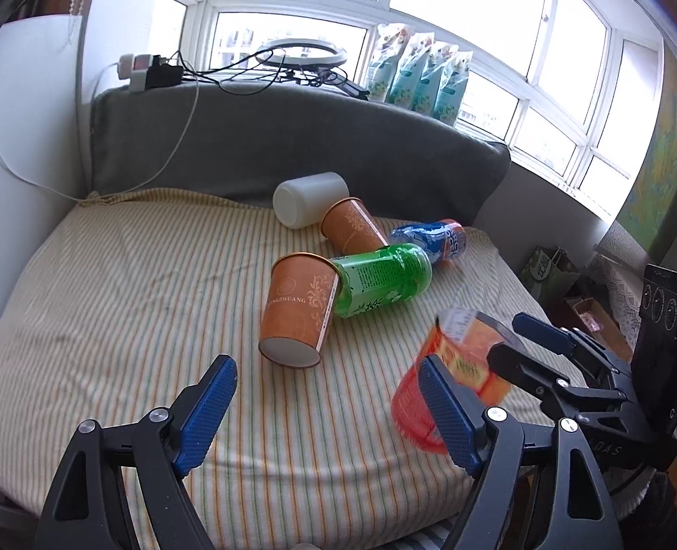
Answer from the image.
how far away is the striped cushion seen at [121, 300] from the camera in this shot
23.5 cm
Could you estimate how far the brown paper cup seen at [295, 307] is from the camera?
21.5 cm
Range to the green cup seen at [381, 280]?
27.8 cm
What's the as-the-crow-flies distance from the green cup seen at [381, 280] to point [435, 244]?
12.7 cm
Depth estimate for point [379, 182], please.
49.2 cm
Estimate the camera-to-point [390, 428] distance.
20.8 cm
